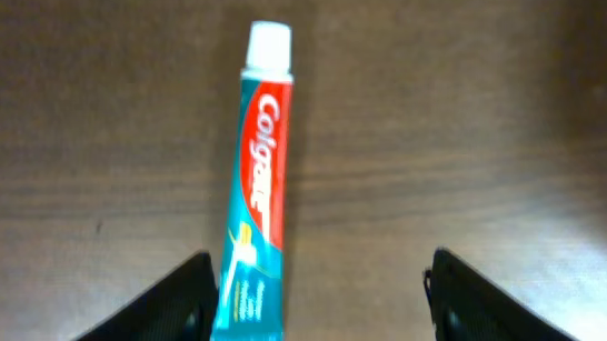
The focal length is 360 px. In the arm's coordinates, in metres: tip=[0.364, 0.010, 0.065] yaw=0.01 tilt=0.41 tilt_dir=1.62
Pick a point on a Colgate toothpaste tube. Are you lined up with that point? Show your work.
Colgate toothpaste tube: at (249, 312)
Going straight down, the gripper lands at: (325, 207)
Offset right in the image: about -0.033 m
Offset up in the image: about -0.045 m
Image right, in the arm's axes = (cos(yaw), sin(yaw)) = (cos(0.01), sin(0.01)) = (1.000, 0.010)
Image up, in the arm's axes = (-sin(yaw), cos(yaw)) = (-0.010, 1.000)
Move = offset right * image right + offset up * image up = -0.033 * (1.000, 0.010) + (-0.045) * (-0.010, 1.000) = (-0.033, -0.045) m
Target = tip + move = (0.364, 0.010) + (-0.033, -0.045) = (0.331, -0.035) m
Distance to move = sqrt((-0.033)^2 + (-0.045)^2) = 0.056 m
Lined up (within 0.02 m)? 0.056 >= 0.02, so no
